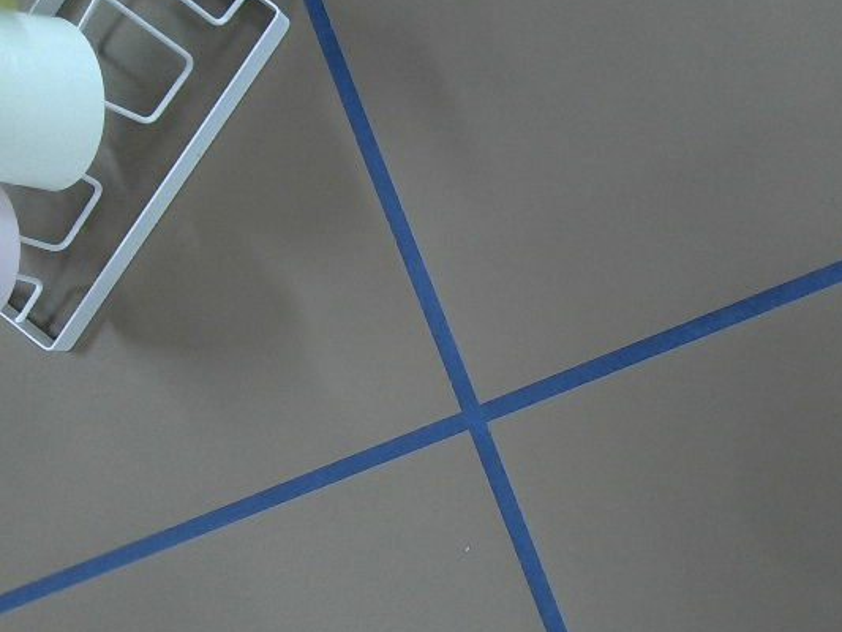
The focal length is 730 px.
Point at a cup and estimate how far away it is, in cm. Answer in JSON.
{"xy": [51, 75], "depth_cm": 29.9}
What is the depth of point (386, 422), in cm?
38.6
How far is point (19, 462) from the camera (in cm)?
41.7
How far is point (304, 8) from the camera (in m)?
0.40
